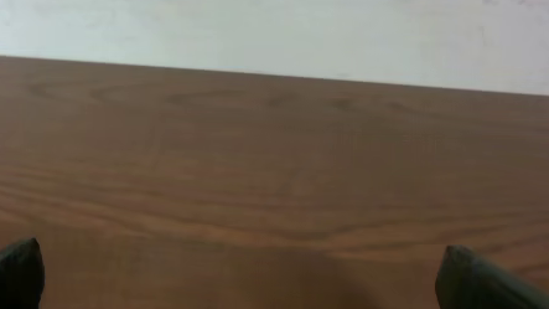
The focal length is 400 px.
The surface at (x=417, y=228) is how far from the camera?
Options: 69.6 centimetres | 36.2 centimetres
36.2 centimetres
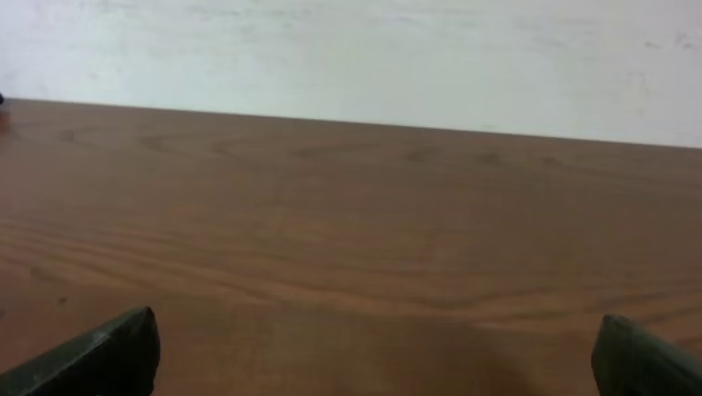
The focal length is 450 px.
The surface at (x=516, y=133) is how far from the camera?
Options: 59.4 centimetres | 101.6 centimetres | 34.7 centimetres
59.4 centimetres
